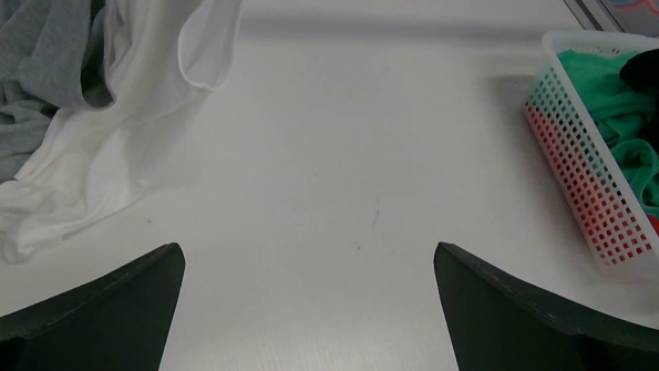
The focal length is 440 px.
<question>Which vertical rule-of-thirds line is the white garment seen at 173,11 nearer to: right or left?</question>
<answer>left</answer>
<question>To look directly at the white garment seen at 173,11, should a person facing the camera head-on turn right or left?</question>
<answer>right</answer>
